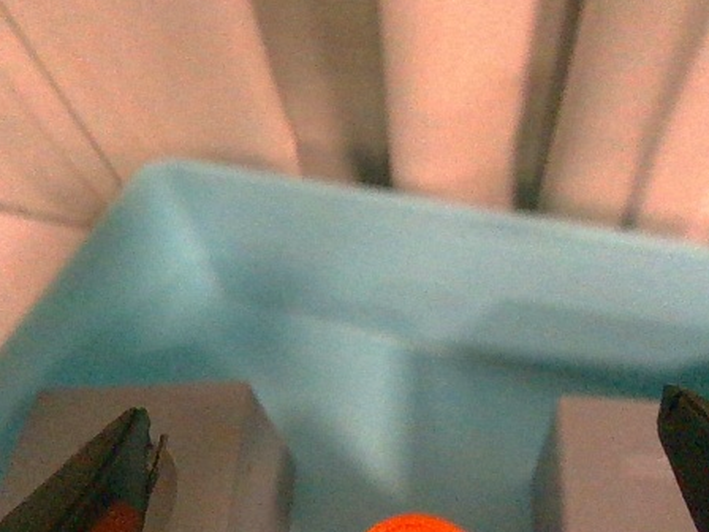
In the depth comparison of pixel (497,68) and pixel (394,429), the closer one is pixel (497,68).
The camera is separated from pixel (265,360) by 31.5 centimeters.
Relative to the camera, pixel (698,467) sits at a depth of 9.1 centimeters.
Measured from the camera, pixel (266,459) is 23.2 centimeters away.
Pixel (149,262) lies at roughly 29.4 centimeters from the camera.
